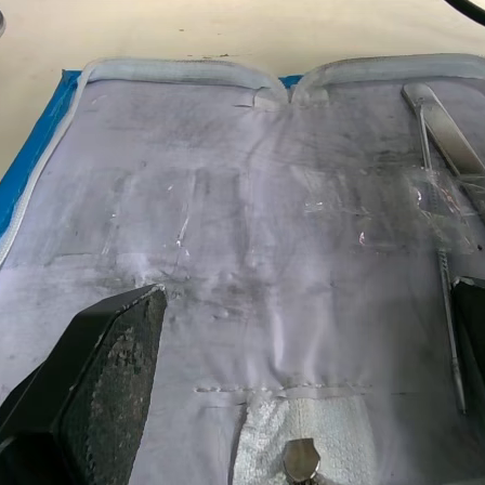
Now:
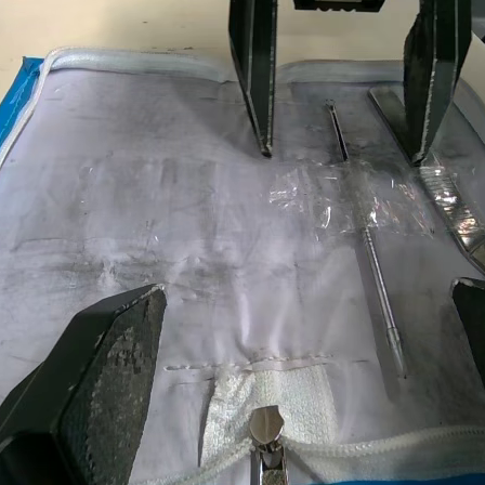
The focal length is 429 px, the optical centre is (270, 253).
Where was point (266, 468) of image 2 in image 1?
out of view
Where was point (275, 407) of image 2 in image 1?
[310, 440]
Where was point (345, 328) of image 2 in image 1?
[385, 353]
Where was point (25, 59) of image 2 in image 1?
[64, 71]
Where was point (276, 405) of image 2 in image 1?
[311, 438]
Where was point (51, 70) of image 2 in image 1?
[88, 82]
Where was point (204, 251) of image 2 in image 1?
[236, 267]
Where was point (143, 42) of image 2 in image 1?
[178, 50]
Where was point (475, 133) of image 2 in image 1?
out of view
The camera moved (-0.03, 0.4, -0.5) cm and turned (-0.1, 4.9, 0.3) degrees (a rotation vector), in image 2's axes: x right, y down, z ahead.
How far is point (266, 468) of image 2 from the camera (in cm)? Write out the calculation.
In image 1: out of view, so can't triangulate
Depth by eye ≈ 7.9 cm
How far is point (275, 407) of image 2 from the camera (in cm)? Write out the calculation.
In image 1: (310, 440)
Lens distortion: small
Corrected for the turn = (310, 440) rotated by (0.1, -4.9, -0.3) degrees = (274, 438)
Shift in y = 438 - 407 = 31 px
Pixels from centre = 438 - 253 = 185 px
Depth = (focal length × move down - pixels from centre × move ahead) / shift = (429 × 0.4 - 185 × (-0.5)) / 31 = (171.6 - (-92.5)) / 31 = 264.1 / 31 = 8.5 cm
